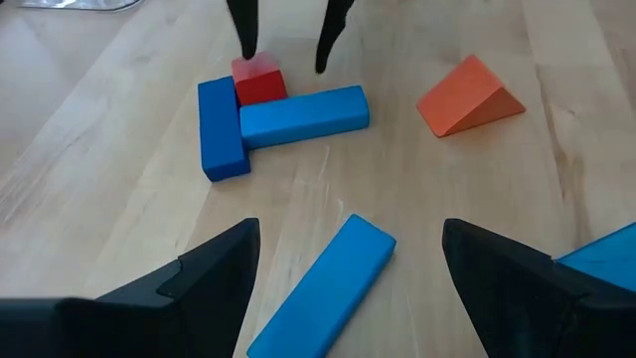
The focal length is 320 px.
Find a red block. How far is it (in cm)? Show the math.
Position in the image: (260, 85)
Endpoints: (235, 84), (281, 73)
Size in pixels = sqrt((281 - 235)^2 + (84 - 73)^2) = 47 px
Physical size ≈ 2.9 cm
Depth = focal length * physical size / size in pixels = 320 * 2.9 / 47 = 19.7 cm
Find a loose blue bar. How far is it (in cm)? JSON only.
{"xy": [323, 288], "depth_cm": 13.7}
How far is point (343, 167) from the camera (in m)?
0.18
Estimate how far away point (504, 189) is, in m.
0.17
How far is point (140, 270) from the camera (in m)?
0.16
